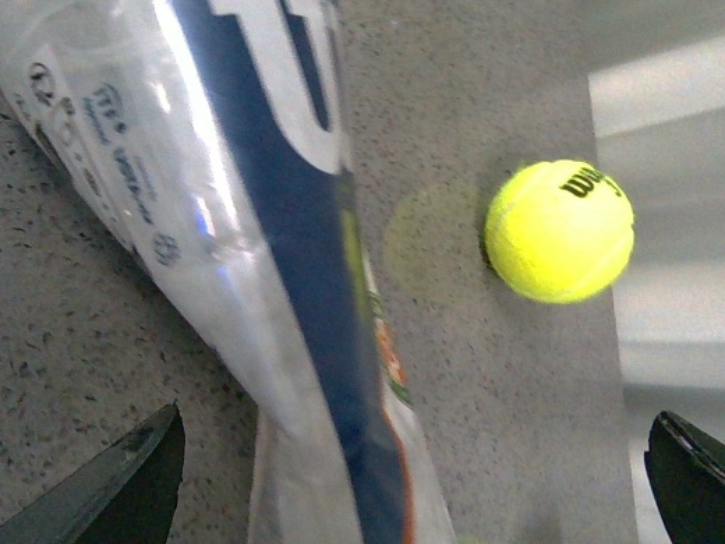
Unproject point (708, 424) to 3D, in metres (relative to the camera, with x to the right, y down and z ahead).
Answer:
(0.270, 0.119, 0.424)

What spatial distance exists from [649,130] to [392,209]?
26.6cm

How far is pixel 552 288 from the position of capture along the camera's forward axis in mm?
250

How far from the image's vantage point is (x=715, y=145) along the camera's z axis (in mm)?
379

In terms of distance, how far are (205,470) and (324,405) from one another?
0.291 feet

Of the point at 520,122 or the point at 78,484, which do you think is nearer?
the point at 78,484

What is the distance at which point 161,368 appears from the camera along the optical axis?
0.145m

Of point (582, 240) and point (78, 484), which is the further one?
point (582, 240)

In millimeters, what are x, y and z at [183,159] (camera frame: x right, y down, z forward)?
(-24, -15, 74)

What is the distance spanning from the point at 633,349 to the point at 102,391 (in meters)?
0.405

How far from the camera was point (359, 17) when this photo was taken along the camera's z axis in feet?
0.725

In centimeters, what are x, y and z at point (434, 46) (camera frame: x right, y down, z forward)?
(3.3, -10.3, 26.0)

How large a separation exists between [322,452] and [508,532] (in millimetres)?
240

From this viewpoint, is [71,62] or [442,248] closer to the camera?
[71,62]

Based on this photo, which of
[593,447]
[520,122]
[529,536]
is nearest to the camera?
[529,536]

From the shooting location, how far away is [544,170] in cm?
25.3

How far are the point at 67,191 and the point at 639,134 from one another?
38.9 cm

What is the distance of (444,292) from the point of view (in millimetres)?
251

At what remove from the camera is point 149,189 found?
7.6cm

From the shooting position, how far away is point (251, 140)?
78 mm

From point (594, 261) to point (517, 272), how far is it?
33 millimetres

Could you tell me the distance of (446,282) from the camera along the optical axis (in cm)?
25.3

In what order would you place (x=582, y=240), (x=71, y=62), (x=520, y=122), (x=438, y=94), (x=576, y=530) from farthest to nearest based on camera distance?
(x=576, y=530)
(x=520, y=122)
(x=438, y=94)
(x=582, y=240)
(x=71, y=62)
